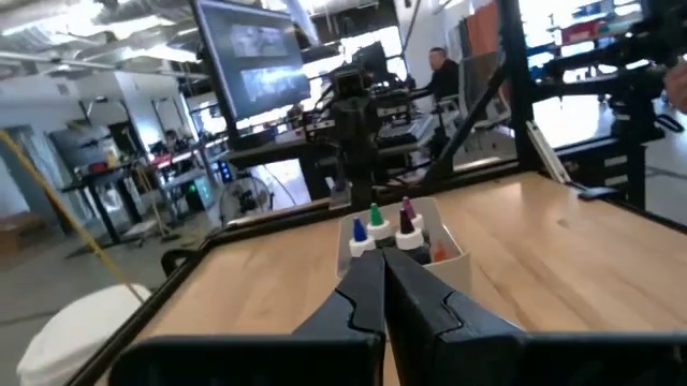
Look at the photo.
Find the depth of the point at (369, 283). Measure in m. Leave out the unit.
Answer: 0.08
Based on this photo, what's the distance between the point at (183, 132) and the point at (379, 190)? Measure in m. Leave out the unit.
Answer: 4.74
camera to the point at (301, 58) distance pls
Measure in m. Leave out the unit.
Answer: 1.76
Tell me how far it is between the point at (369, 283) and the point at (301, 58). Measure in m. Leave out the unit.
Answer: 1.84
